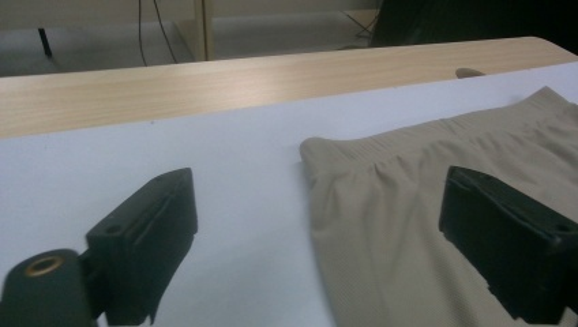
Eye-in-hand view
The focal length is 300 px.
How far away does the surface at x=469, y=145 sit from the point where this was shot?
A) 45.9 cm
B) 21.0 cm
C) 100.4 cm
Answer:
B
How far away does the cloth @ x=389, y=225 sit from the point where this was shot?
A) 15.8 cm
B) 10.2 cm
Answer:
A
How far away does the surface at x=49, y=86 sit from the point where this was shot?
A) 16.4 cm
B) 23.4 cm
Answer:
B
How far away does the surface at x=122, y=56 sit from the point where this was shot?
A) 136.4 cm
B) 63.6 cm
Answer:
A
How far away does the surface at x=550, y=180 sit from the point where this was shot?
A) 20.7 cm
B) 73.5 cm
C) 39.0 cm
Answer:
A
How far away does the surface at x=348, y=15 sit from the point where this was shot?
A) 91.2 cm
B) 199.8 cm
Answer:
B
